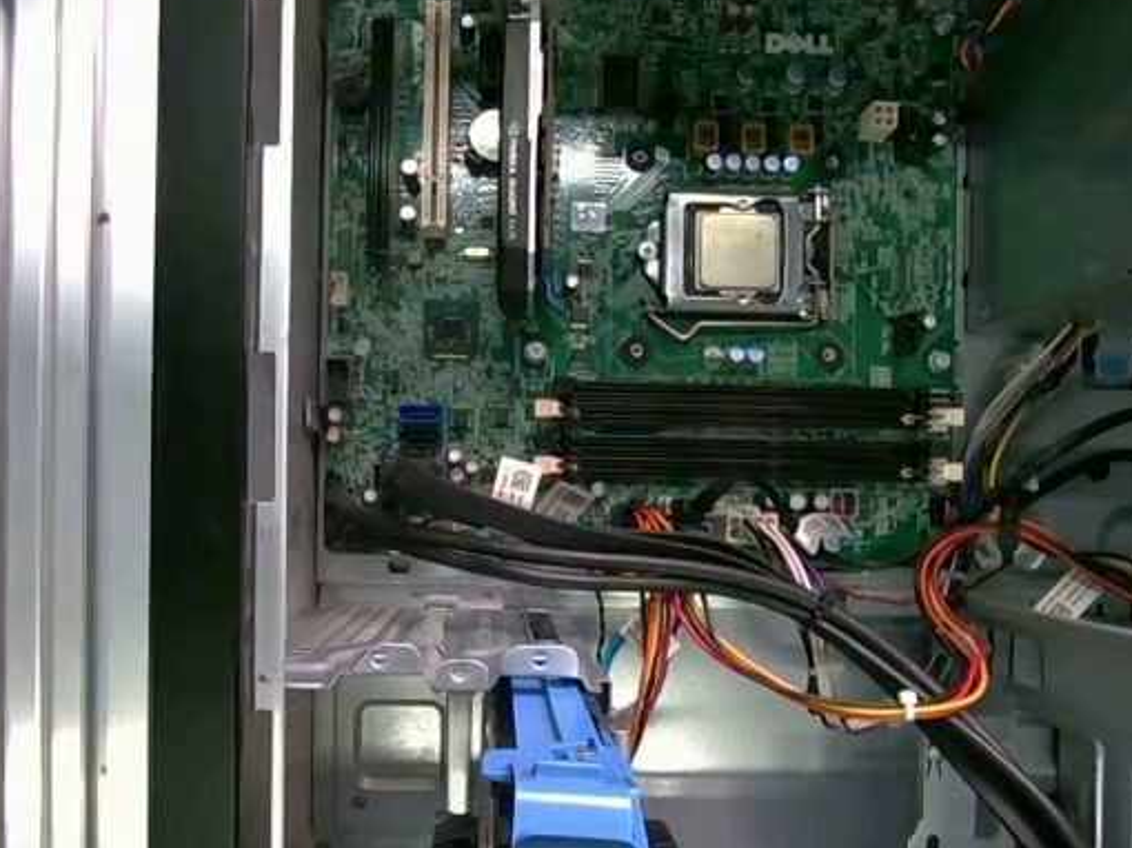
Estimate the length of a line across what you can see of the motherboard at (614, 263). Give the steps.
Real size ≈ 24.7 cm
Edge pixels: (327, 263), (957, 263)
Size in pixels = 957 − 327 = 630 px
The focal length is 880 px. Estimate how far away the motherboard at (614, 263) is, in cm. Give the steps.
Distance = focal length × real size / size in pixels = 880 × 24.7 / 630 = 34.5 cm
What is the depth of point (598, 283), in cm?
34.0
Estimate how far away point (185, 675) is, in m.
0.182
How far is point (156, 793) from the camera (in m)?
0.181
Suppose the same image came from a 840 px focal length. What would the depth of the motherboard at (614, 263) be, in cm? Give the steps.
Distance = focal length × real size / size in pixels = 840 × 24.7 / 630 = 32.9 cm
